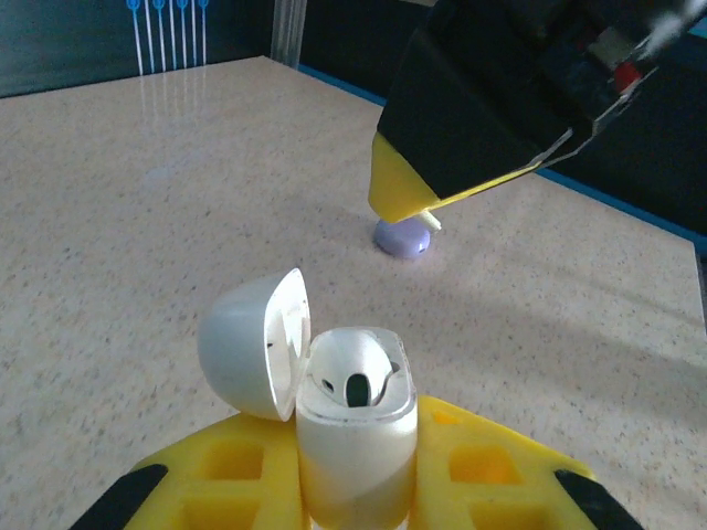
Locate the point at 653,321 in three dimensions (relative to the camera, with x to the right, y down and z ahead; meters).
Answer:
(0.272, 0.052, 0.386)

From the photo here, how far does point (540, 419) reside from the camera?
27.9cm

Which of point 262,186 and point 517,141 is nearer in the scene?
point 517,141

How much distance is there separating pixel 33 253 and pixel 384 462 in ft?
1.074

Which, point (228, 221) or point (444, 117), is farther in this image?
point (228, 221)

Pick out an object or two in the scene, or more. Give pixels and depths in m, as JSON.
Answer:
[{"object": "white rounded plastic charging case", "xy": [356, 431], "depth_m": 0.061}]

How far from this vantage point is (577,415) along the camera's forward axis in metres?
0.288

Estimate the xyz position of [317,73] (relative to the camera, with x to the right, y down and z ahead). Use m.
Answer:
(-0.064, -0.340, 0.762)

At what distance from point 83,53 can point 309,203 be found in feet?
1.118

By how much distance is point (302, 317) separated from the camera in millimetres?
87

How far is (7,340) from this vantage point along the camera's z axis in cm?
24.3

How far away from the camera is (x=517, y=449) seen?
0.215 ft

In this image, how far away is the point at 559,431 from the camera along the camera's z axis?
275 mm

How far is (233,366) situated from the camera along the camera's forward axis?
0.213ft

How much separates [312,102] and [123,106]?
0.249m

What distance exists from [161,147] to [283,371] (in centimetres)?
43.6

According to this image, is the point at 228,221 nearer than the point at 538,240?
Yes

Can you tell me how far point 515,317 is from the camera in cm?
35.2
